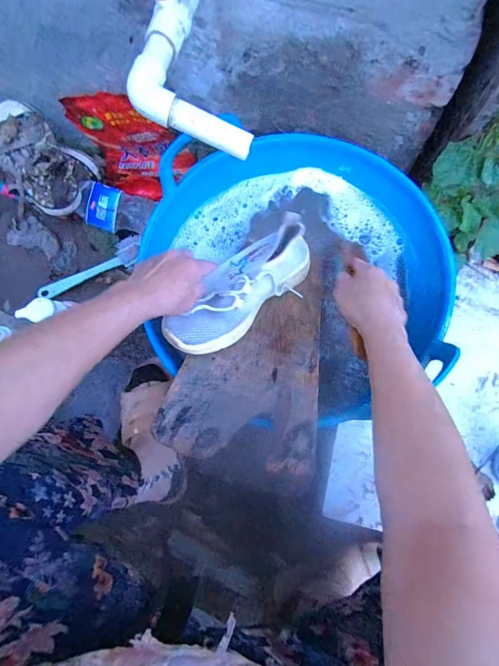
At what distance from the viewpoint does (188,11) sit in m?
0.341

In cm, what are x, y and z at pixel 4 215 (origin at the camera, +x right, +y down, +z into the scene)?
(-46.7, -22.4, 65.8)

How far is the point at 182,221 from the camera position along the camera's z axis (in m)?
0.515

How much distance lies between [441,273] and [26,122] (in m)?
0.688

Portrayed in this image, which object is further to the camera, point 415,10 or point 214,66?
point 214,66

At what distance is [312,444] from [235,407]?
0.091m

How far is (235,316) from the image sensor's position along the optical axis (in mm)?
399

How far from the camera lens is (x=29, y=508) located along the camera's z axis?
286 millimetres

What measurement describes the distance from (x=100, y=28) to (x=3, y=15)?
6.30 inches

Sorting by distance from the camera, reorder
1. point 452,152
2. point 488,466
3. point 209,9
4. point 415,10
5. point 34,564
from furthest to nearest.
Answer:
1. point 488,466
2. point 452,152
3. point 209,9
4. point 415,10
5. point 34,564

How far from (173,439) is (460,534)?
0.252 m

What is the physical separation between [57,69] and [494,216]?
722 mm

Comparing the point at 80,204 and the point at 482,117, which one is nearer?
the point at 482,117

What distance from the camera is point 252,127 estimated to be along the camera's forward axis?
0.531 meters

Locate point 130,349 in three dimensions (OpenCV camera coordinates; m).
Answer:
(-0.206, 0.028, 0.599)

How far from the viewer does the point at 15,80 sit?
0.581 meters

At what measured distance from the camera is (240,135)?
1.109 feet

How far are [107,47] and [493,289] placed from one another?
740mm

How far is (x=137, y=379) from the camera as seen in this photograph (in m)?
0.553

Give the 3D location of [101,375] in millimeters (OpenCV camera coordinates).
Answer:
(-246, 70, 571)

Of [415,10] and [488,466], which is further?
[488,466]

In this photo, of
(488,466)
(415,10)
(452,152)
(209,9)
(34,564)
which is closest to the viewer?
(34,564)

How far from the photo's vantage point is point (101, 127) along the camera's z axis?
24.00 inches
